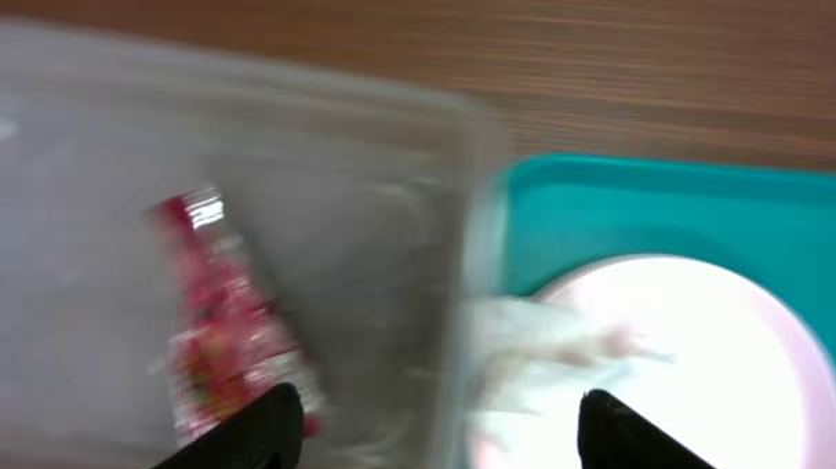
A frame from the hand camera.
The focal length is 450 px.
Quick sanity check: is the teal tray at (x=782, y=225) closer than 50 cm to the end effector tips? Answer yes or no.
yes
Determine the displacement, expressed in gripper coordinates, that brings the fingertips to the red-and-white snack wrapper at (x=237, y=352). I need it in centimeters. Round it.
9 cm left / 6 cm down / 9 cm forward
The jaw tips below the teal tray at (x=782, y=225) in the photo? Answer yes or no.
yes
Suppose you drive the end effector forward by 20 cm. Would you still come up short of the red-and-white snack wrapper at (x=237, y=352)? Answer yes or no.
no
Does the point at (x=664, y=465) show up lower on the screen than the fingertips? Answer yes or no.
yes
